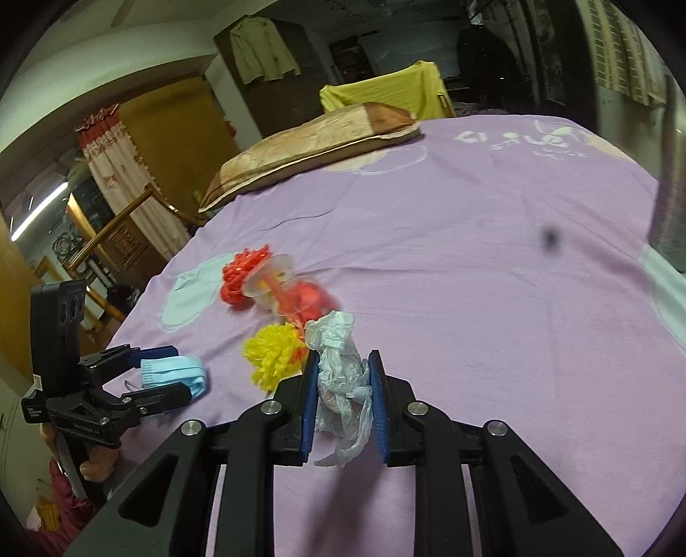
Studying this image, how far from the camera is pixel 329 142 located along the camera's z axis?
1.742ft

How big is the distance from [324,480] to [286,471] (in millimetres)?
26

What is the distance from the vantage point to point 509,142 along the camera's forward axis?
366 millimetres

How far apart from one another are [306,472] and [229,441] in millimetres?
91

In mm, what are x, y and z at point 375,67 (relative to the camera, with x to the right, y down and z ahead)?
(551, -4042, 3435)

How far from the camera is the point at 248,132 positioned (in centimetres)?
212.6

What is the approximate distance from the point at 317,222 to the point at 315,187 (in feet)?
0.50

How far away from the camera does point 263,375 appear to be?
0.15m

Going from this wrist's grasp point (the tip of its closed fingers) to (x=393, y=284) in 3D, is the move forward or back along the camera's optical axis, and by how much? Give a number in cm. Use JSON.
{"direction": "forward", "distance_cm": 8.6}

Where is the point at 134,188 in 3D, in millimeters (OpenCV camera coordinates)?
(-1451, -712, 1281)

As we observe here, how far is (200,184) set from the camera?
6.102 ft

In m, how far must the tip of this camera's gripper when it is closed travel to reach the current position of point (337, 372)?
0.02

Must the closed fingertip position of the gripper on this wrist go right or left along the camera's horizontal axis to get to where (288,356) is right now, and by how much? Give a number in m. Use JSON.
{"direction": "left", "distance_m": 0.033}

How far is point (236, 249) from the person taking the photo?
1.274ft

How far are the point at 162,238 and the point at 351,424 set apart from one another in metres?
2.02

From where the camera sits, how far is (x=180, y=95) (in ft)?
4.82

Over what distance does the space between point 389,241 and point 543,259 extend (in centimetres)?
14.8

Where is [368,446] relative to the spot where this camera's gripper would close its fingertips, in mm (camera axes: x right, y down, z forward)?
(12, 51, 1)

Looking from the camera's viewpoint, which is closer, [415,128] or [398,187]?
[398,187]

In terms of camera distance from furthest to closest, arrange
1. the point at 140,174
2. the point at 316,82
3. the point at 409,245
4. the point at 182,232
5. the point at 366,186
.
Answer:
the point at 316,82, the point at 182,232, the point at 140,174, the point at 366,186, the point at 409,245

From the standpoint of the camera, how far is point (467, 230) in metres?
0.23

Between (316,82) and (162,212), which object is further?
(316,82)

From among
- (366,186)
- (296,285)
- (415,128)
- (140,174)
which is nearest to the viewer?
(296,285)

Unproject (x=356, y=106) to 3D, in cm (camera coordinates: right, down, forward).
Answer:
(2.8, -45.8, 53.6)

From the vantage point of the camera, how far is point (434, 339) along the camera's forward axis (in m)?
0.17

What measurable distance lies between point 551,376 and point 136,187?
2.11 meters

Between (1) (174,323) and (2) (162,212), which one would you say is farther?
(2) (162,212)
